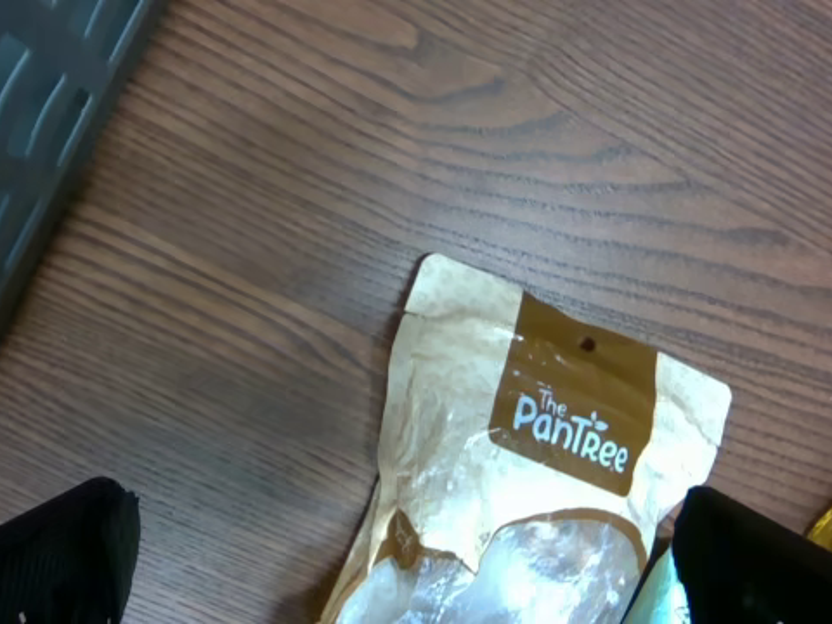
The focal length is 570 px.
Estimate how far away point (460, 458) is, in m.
0.208
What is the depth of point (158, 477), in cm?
23.3
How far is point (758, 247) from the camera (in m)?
0.250
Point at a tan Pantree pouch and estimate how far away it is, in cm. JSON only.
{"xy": [538, 453], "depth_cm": 21.3}
